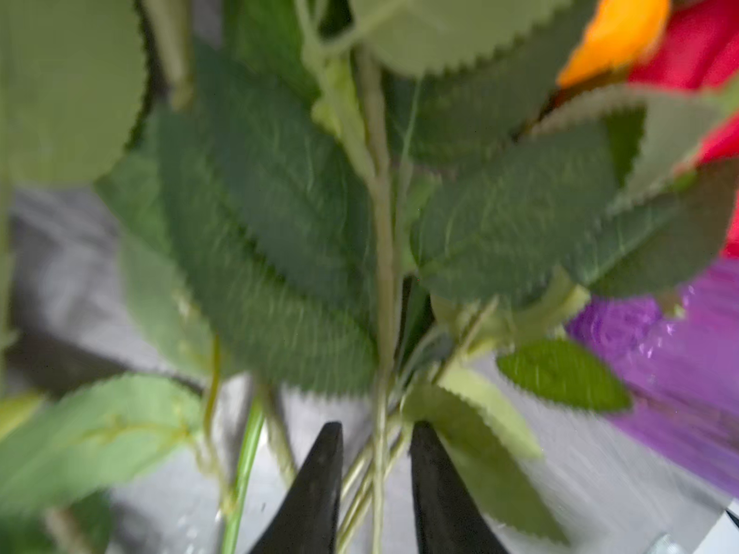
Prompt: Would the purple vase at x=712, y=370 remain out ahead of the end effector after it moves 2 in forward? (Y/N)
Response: N

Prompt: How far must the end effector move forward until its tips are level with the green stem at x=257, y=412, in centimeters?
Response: 0.7 cm

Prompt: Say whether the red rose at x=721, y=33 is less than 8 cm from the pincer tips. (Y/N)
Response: N

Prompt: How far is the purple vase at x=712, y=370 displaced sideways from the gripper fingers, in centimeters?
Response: right 13.3 cm

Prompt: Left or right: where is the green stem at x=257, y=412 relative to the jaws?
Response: left

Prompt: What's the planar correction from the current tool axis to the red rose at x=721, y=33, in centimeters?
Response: right 8.4 cm, then up 10.2 cm

